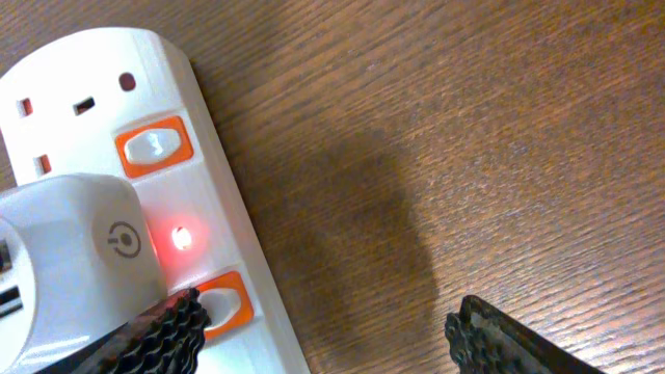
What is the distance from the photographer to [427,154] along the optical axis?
4.59 inches

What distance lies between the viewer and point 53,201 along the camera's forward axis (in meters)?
0.076

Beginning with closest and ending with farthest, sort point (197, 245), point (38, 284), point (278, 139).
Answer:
point (38, 284) → point (197, 245) → point (278, 139)

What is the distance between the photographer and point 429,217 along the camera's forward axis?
0.377 ft

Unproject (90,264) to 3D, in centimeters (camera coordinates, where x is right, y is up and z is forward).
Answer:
(-5.2, -1.7, 7.3)

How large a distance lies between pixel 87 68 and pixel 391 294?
0.424 ft

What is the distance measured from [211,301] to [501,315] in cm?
7.8

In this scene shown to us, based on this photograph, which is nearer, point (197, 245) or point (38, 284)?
point (38, 284)

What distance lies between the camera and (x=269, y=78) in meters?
0.130

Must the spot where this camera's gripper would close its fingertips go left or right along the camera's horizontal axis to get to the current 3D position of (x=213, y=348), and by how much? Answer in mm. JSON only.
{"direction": "left", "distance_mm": 34}

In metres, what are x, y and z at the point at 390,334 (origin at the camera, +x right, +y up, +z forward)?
(0.021, -0.050, 0.114)

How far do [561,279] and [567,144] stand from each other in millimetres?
43

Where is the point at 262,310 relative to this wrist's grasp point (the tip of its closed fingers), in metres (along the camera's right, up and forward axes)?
(-0.021, -0.004, 0.009)

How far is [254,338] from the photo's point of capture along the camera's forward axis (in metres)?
0.101

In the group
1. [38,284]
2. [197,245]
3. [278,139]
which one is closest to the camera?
[38,284]

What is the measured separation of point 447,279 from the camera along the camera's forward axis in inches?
4.42

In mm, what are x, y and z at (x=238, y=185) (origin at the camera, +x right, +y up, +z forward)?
(-35, 0, 128)

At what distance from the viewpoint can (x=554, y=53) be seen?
111 millimetres

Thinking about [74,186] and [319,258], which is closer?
[74,186]

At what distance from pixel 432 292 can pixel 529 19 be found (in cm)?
9.8

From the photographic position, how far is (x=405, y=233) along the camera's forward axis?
116mm

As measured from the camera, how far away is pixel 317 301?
0.393 ft

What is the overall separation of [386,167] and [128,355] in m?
0.089

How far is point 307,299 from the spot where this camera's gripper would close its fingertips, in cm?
2.7

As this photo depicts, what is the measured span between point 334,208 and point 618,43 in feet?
0.352

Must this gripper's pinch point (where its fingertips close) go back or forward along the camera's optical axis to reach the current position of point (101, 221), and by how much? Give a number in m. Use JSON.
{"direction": "back", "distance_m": 0.017}

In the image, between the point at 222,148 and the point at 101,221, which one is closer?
the point at 101,221
